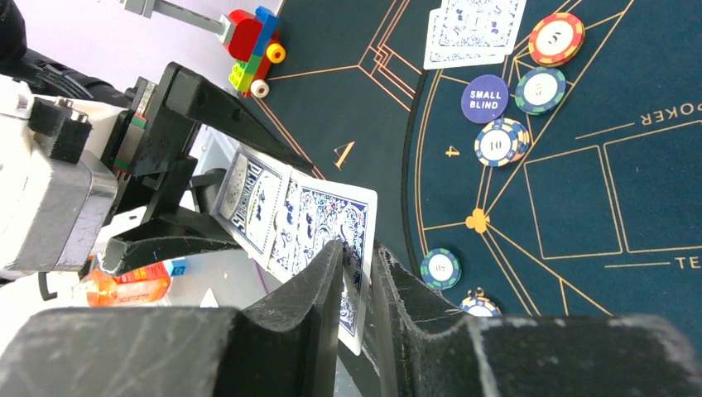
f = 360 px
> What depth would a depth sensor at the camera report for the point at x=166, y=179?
21.7 centimeters
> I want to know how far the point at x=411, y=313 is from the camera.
7.6 centimeters
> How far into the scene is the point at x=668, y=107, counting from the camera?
26.3 centimeters
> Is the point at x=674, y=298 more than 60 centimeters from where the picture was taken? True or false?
False
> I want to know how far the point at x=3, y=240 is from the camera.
12.0 centimeters
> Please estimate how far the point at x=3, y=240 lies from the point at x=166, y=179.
10.1 centimeters
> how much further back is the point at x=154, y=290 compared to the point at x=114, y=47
27.4 centimeters
